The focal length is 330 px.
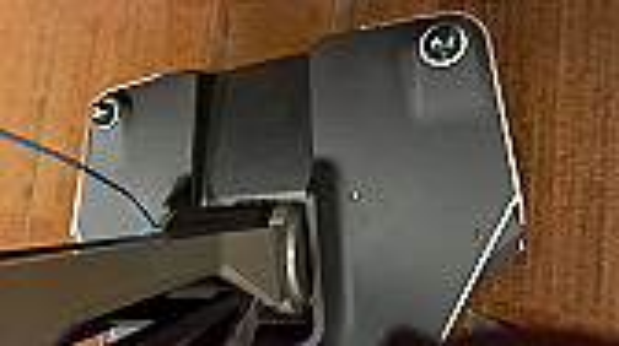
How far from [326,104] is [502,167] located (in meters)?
0.220

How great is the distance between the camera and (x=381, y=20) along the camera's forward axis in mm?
718

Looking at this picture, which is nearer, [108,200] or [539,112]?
[108,200]

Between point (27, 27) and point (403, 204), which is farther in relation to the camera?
point (27, 27)

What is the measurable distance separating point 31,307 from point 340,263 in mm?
289

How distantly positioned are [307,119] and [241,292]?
270 mm

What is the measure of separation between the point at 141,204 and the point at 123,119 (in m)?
0.153

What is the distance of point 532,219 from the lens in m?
0.601

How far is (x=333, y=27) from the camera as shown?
749mm

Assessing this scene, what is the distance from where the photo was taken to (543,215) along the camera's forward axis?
1.960 feet

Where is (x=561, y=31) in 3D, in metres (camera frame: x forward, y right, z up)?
(0.613, 0.467, 0.262)

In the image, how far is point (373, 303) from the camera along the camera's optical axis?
0.366m

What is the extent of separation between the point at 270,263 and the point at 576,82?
25.29 inches

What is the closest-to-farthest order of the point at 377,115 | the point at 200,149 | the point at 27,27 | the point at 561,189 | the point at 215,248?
1. the point at 215,248
2. the point at 377,115
3. the point at 200,149
4. the point at 561,189
5. the point at 27,27

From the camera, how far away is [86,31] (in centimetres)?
98.0

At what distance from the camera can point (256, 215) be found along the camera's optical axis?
351 mm

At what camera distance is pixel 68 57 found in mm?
999

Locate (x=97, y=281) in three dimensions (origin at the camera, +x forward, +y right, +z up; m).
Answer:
(0.167, -0.106, -0.055)

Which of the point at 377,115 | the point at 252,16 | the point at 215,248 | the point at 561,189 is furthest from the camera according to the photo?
the point at 252,16

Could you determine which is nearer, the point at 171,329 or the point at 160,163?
the point at 171,329

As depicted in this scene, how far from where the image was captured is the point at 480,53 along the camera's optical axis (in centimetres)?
39.9

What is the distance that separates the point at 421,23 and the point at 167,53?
69.3 centimetres

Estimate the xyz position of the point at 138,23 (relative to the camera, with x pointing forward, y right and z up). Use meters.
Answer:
(0.913, -0.468, 0.411)
